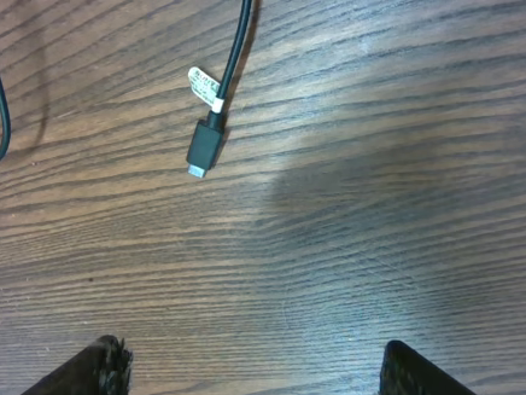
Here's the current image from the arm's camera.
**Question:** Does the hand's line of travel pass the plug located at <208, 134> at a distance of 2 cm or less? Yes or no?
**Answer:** no

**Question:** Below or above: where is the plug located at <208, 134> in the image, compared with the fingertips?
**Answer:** above

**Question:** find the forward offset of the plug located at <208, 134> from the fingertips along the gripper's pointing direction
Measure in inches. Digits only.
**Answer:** 3.9

